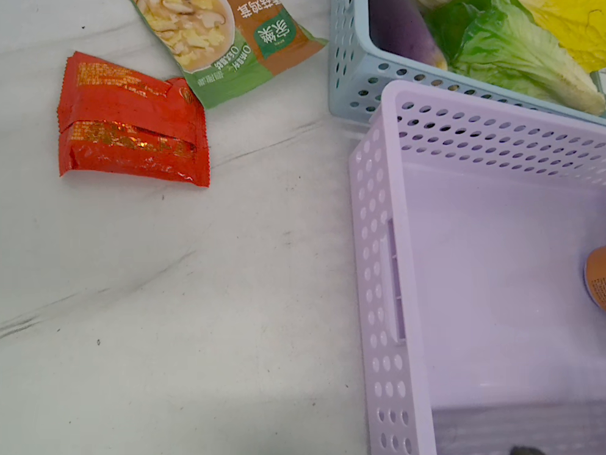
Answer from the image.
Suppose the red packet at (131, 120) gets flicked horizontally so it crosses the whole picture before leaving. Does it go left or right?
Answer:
right
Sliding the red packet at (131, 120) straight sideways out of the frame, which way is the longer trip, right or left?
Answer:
right
